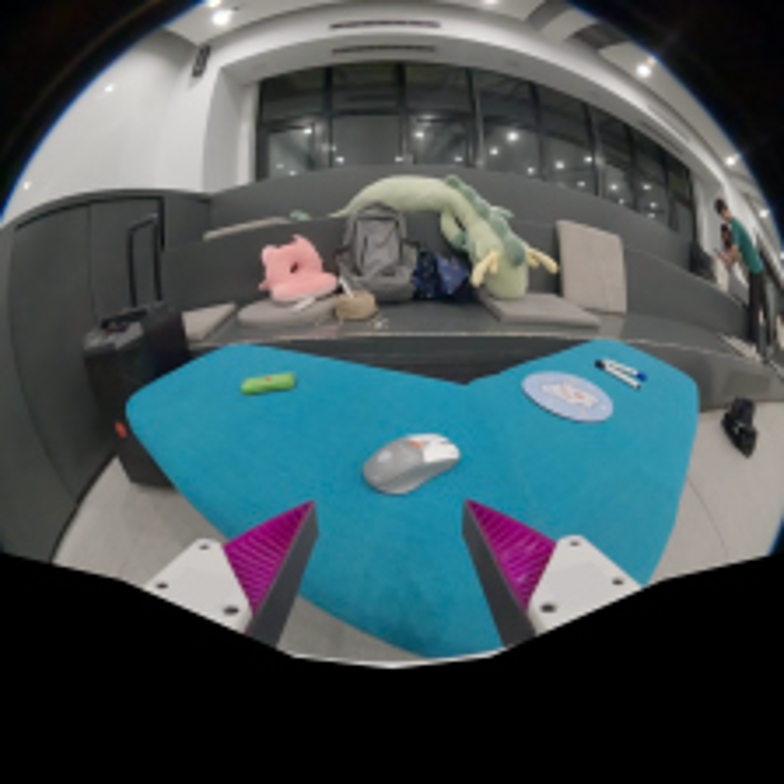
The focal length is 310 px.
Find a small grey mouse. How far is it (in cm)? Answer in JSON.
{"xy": [400, 467], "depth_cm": 35.5}
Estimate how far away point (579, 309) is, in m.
1.113
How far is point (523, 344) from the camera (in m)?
0.908
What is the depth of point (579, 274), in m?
1.260
